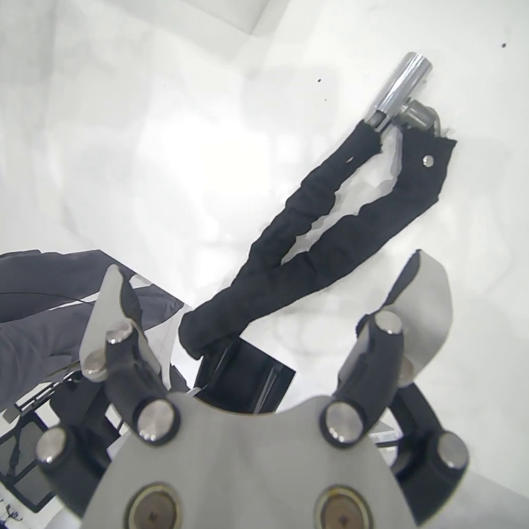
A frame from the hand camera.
what length is the silver cylinder located at (414,68)
0.04 meters
For this image, determine the depth of the silver cylinder located at (414,68).
0.14 meters
